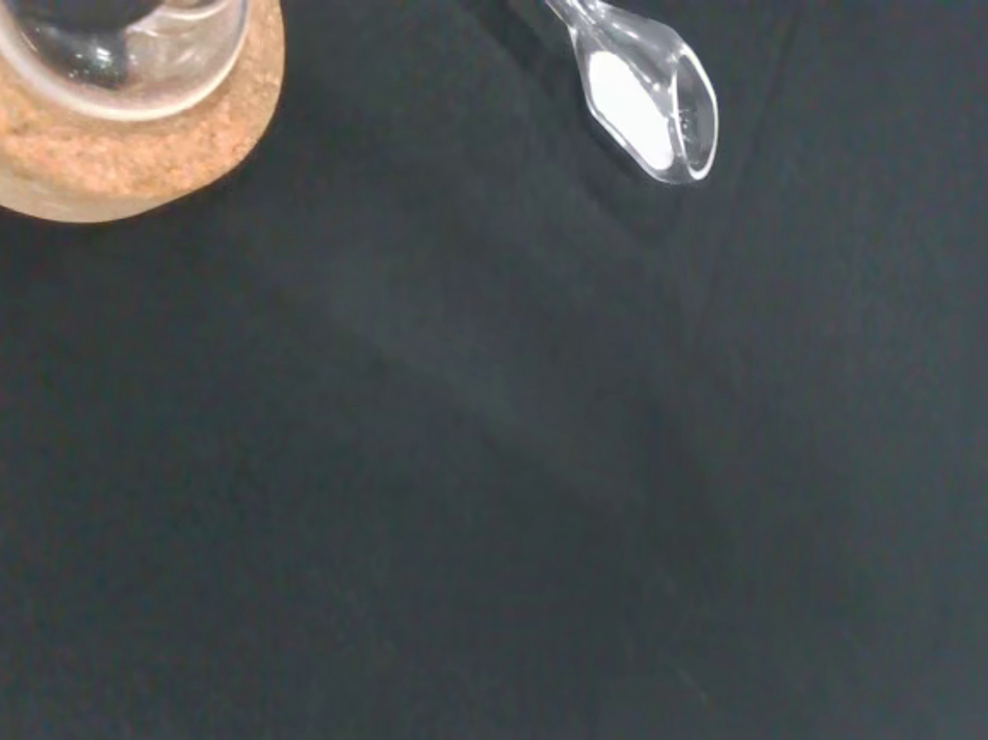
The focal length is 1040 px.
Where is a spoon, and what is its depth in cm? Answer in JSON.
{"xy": [645, 81], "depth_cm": 33.2}
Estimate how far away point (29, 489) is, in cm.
21.7
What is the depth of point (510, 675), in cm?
30.5
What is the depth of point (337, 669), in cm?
26.6
